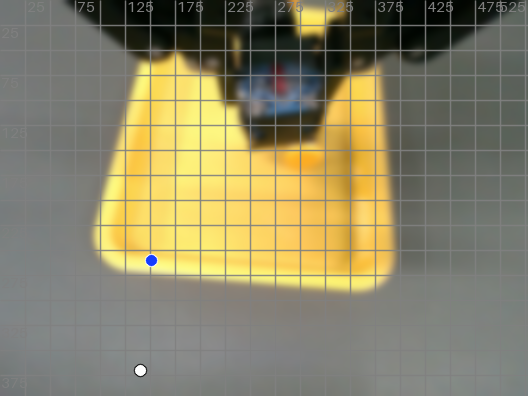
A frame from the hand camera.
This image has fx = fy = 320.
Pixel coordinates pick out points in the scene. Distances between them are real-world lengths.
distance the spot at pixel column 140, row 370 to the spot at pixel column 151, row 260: 3.7 in
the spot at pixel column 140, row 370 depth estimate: 10.6 in
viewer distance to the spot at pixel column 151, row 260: 10.9 in
